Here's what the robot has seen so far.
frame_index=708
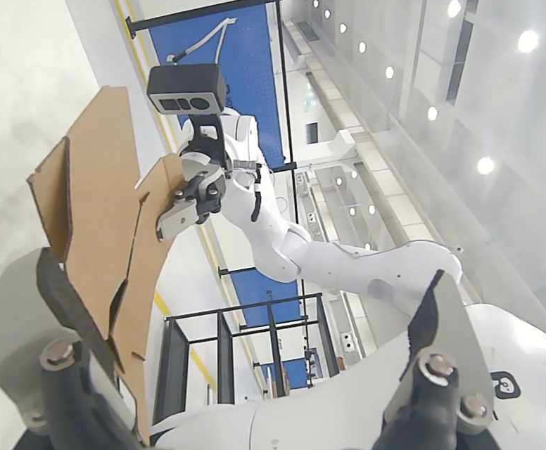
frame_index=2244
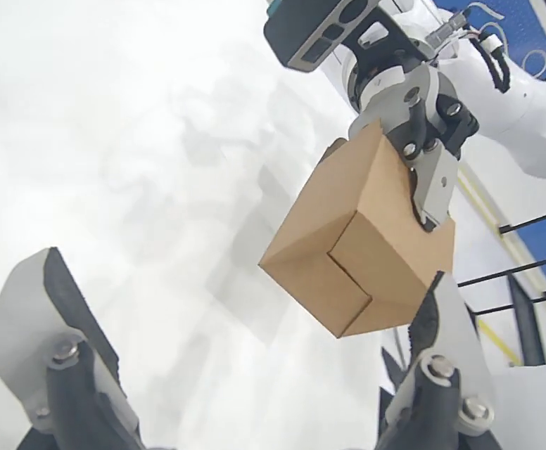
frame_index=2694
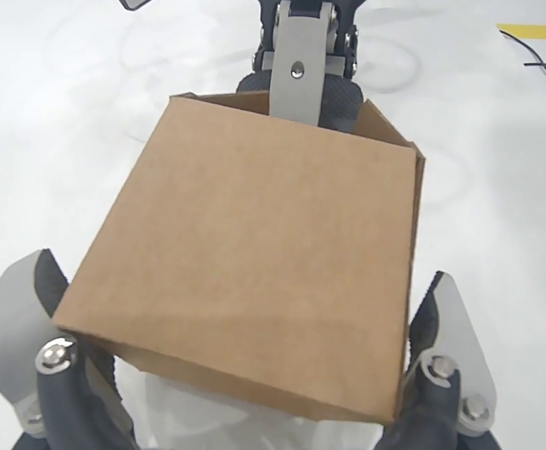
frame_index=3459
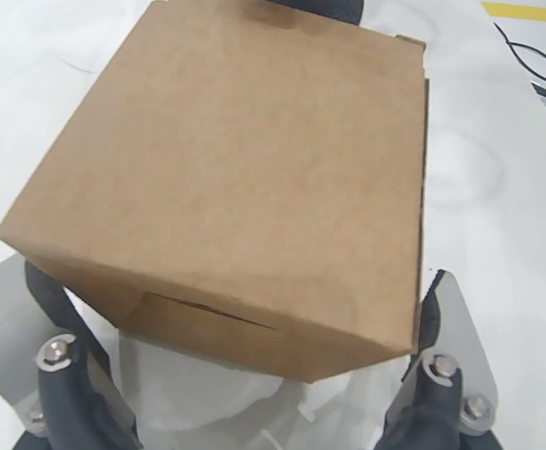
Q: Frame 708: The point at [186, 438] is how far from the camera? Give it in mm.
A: 503 millimetres
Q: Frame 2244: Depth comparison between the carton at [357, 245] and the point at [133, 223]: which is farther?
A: The point at [133, 223]
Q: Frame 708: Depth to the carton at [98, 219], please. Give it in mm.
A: 191 millimetres
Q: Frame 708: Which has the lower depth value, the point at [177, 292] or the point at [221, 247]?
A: The point at [177, 292]
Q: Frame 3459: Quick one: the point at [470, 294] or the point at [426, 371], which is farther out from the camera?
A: The point at [470, 294]
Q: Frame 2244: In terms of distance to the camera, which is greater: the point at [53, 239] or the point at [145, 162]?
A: The point at [145, 162]
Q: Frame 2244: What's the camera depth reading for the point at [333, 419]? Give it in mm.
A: 310 millimetres
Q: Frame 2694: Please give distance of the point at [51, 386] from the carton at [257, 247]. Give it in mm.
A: 58 millimetres
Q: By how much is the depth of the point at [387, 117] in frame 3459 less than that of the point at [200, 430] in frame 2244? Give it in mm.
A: 114 millimetres
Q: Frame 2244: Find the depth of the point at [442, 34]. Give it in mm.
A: 264 millimetres
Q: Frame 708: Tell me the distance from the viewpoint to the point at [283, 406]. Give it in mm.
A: 516 millimetres
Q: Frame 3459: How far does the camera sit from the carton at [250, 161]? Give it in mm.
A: 86 millimetres
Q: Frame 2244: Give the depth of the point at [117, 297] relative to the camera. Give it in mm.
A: 210 millimetres
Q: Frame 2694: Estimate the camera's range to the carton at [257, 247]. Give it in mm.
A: 89 millimetres
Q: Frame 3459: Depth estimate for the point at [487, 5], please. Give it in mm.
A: 1469 millimetres
